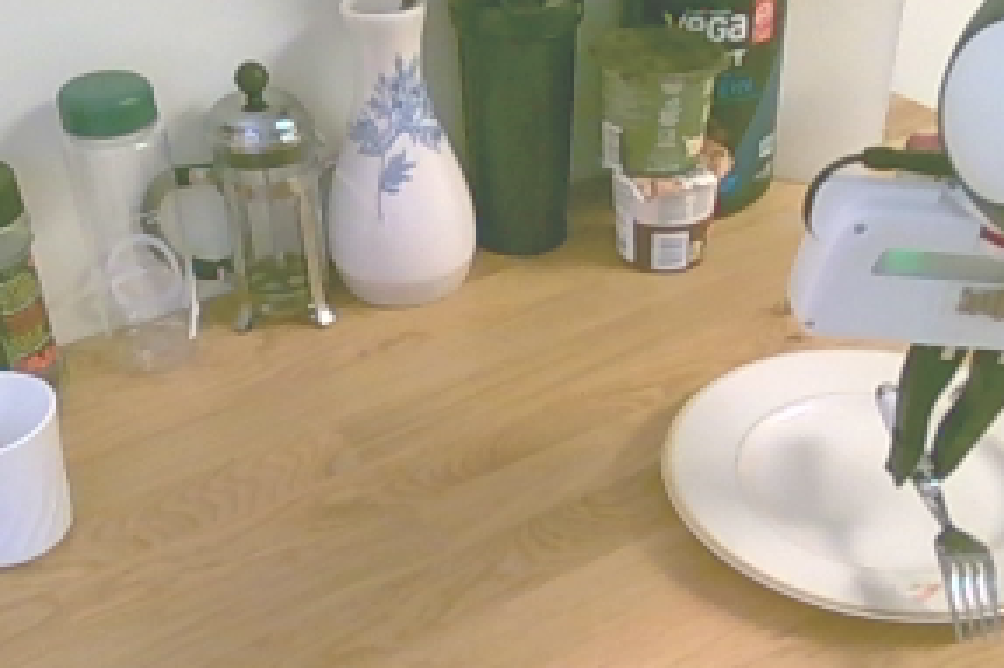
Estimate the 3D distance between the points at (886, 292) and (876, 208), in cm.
4.6
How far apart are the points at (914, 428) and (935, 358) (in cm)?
4.5
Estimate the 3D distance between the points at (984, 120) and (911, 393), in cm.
26.3
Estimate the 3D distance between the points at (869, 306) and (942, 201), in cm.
5.9
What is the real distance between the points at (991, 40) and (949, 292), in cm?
19.7
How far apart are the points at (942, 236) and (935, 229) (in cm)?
0.6
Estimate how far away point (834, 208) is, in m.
0.634
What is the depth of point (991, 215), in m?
0.491
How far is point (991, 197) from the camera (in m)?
0.485
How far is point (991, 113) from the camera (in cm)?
47.1
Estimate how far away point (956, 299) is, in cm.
65.6
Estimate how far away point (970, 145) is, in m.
0.484
